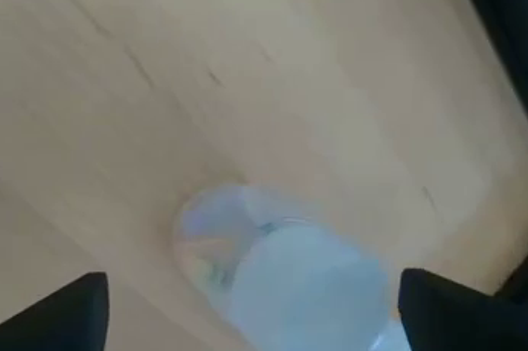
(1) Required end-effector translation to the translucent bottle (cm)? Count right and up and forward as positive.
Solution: 1.1, -0.4, -0.5
